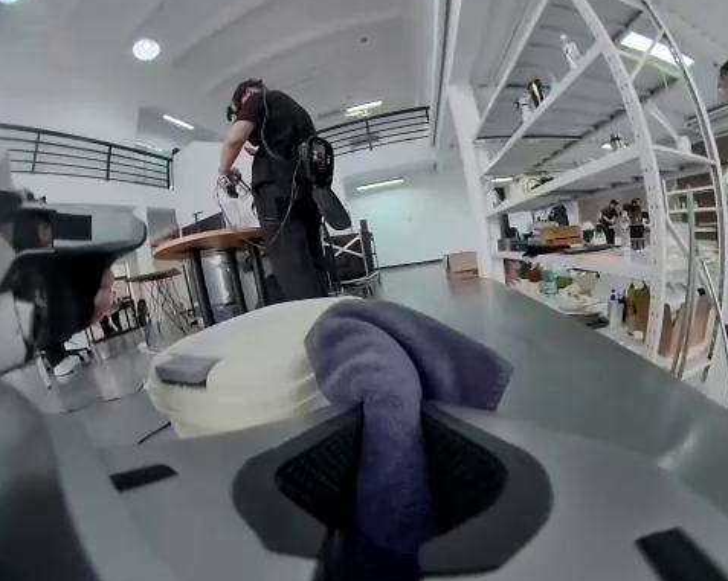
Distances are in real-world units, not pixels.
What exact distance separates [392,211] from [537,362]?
5.545m

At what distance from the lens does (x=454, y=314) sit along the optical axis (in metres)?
1.424

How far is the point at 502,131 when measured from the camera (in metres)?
1.791

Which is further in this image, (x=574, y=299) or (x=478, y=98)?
(x=478, y=98)

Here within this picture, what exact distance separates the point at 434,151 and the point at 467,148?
8.455 ft

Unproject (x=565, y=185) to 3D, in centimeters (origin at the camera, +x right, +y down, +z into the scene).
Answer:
(98.4, -53.0, 83.0)

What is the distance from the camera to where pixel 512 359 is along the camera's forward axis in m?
0.748

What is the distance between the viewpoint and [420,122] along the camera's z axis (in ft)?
14.386

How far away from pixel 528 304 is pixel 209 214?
17.028 ft

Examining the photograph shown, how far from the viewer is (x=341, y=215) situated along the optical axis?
1.242m

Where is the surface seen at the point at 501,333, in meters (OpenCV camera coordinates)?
(0.665, 0.212, 0.994)

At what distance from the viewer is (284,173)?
1100mm

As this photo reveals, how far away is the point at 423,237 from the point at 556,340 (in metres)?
5.188

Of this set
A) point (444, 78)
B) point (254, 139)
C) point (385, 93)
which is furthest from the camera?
point (385, 93)

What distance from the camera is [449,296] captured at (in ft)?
6.305

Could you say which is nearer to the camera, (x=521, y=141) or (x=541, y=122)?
(x=541, y=122)

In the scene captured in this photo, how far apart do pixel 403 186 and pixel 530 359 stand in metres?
5.653

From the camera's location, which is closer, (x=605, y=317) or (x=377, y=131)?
(x=605, y=317)

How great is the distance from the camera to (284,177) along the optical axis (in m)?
1.106

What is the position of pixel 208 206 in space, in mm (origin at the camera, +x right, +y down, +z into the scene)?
(-3091, -1624, 4016)

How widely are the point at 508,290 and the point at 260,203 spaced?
74.77 inches

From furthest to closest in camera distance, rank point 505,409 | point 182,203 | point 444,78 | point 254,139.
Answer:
point 182,203 → point 444,78 → point 254,139 → point 505,409

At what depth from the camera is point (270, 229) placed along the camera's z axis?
1.163m
